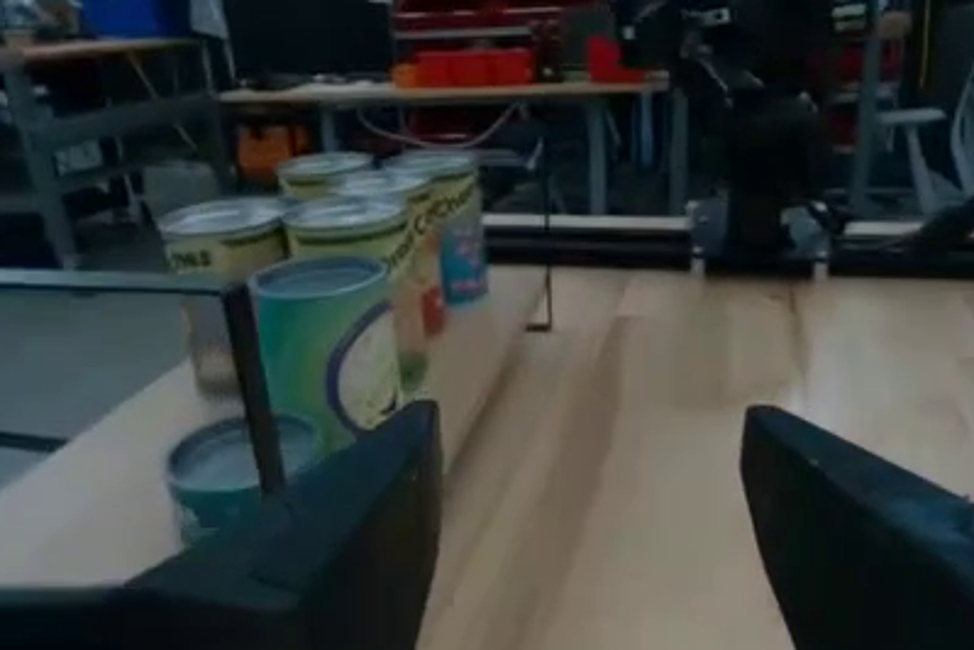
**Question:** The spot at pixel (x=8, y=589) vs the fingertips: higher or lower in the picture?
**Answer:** Lower

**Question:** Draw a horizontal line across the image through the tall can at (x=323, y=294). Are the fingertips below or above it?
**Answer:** Below

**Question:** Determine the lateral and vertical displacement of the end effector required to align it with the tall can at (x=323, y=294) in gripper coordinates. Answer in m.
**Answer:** Left: 0.105 meters, then down: 0.057 meters

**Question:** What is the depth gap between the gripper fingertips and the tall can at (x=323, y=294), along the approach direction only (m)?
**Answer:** 0.234 meters

